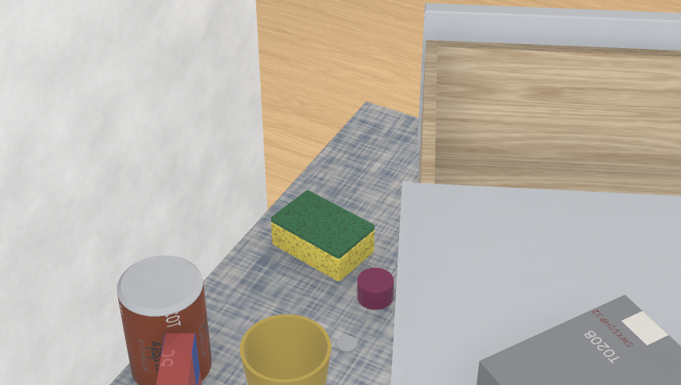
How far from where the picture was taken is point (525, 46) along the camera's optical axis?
76.8 cm

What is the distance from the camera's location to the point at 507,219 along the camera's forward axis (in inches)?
22.91

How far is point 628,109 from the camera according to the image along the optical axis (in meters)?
0.790

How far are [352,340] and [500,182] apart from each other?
30.3cm

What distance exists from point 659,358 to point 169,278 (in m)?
0.567

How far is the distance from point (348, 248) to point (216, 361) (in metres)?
0.172

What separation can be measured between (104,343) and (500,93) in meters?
0.683

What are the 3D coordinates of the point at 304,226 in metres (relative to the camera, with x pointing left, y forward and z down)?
(0.036, 1.121, 0.034)

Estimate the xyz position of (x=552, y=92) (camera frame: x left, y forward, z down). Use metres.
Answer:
(-0.149, 0.786, -0.071)

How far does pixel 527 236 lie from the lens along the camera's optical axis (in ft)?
1.876

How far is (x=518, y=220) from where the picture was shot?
0.581 metres

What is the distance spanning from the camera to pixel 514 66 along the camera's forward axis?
77.4 centimetres

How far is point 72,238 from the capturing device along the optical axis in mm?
1171

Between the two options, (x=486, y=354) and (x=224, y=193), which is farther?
(x=224, y=193)

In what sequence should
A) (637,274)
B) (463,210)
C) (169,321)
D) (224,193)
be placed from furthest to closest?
(224,193) > (169,321) > (463,210) > (637,274)

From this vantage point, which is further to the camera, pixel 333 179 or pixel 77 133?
pixel 333 179

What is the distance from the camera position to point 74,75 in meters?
1.088
